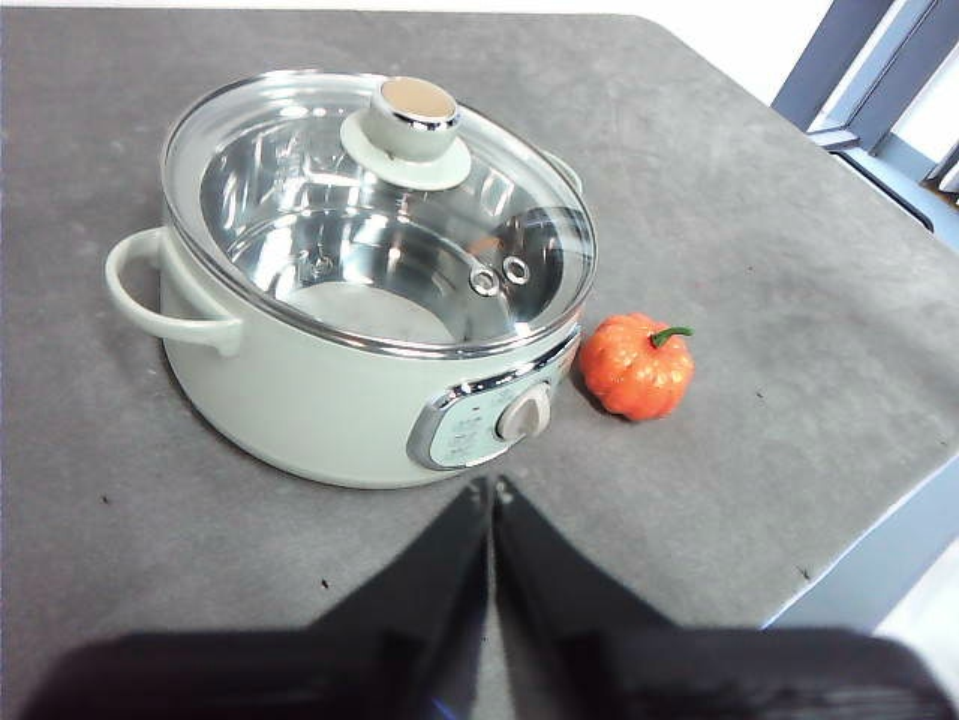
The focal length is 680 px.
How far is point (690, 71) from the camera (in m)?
1.056
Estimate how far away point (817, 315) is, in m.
0.682
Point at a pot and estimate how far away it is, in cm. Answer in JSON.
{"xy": [351, 375], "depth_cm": 31.1}
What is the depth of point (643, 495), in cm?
46.7
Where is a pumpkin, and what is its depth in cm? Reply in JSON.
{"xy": [636, 366], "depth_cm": 47.9}
